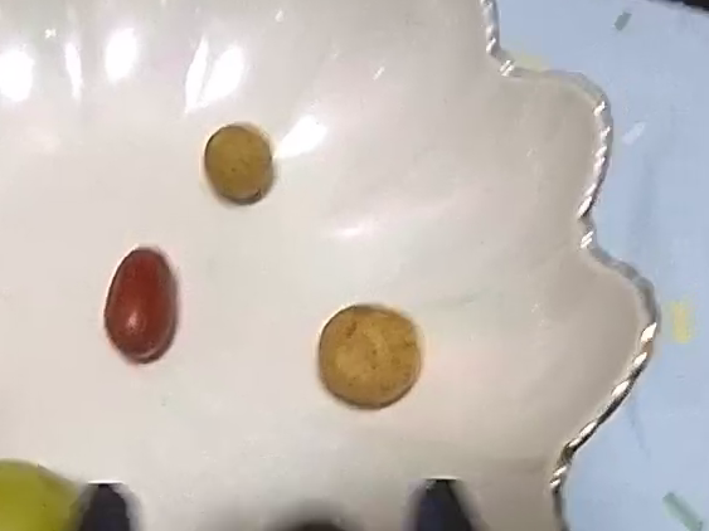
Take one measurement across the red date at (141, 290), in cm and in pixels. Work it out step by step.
Actual size ≈ 3.2 cm
Edges: (141, 248), (141, 363)
Size in pixels = 363 - 248 = 115 px
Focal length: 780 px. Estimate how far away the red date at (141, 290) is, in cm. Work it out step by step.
Distance from the camera = focal length · actual size / size in pixels = 780 · 3.2 / 115 = 21.7 cm
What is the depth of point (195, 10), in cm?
25.3
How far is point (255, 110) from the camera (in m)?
0.254
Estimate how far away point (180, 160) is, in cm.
25.4
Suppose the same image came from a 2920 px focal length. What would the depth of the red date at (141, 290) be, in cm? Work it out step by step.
Distance from the camera = focal length · actual size / size in pixels = 2920 · 3.2 / 115 = 81.3 cm
